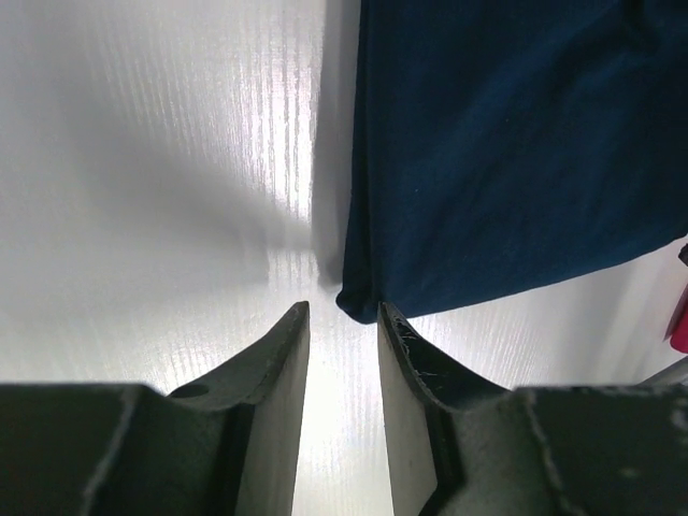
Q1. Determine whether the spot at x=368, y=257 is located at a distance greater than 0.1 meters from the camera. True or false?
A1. true

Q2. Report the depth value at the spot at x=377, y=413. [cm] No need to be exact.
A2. 23 centimeters

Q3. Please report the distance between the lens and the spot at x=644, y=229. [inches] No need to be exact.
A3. 9 inches

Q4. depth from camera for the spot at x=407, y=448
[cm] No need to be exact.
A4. 7 centimeters

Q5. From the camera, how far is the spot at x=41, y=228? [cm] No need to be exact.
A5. 11 centimeters

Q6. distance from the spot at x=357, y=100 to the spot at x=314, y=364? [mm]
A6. 113 millimeters

